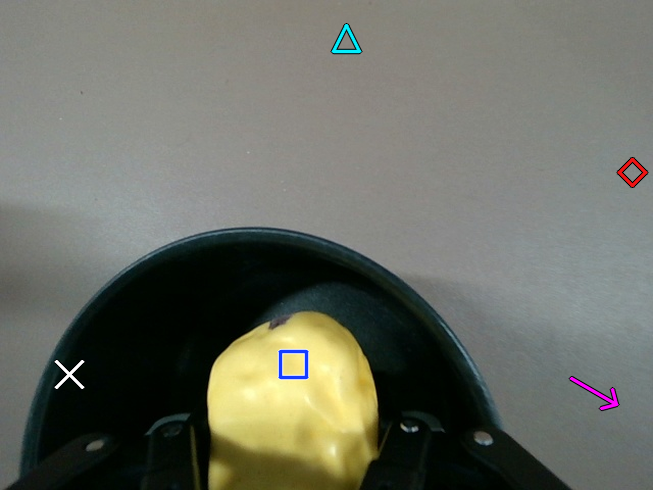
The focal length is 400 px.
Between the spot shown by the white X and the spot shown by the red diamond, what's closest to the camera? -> spot shown by the white X
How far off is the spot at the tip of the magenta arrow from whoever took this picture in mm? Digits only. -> 188
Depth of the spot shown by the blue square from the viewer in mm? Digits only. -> 121
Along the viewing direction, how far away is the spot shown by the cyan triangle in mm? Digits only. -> 235
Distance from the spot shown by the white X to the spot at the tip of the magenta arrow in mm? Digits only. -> 241
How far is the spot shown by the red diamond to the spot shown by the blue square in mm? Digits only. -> 198
